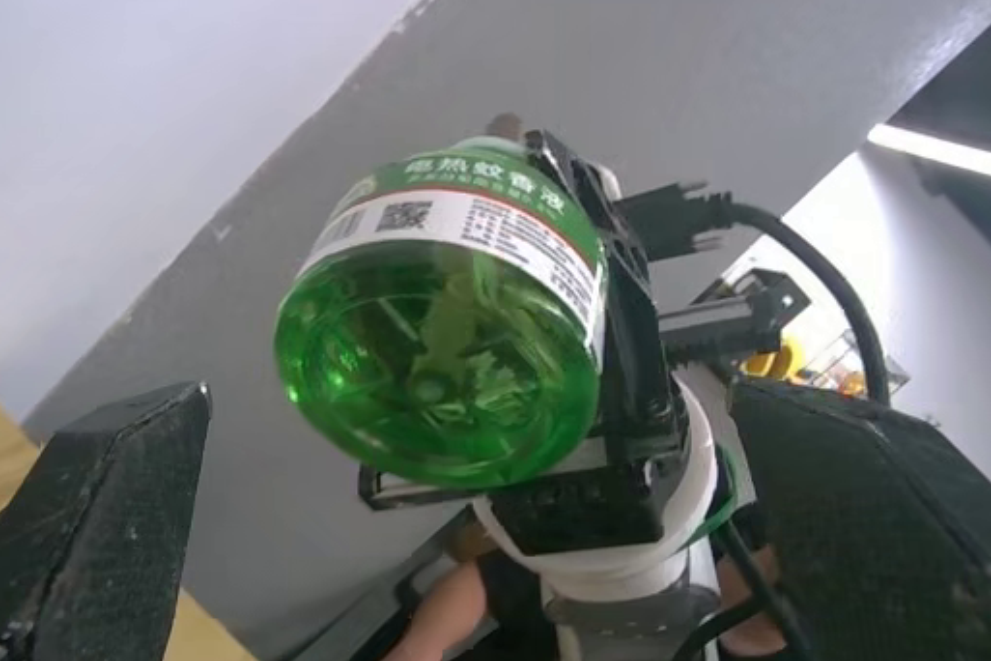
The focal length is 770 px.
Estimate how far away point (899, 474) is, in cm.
7.3
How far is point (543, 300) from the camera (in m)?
0.12
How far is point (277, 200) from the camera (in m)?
0.69
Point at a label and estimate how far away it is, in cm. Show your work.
Position in the image: (478, 200)
Edges: (345, 196), (604, 277)
Span in the image = sqrt((604 - 345)**2 + (277 - 196)**2) = 271 px
Real span ~ 4.7 cm
Distance = focal length * real span / span in the image = 770 * 4.7 / 271 = 13.4 cm
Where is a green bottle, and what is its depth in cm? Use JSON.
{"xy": [439, 335], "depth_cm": 12.4}
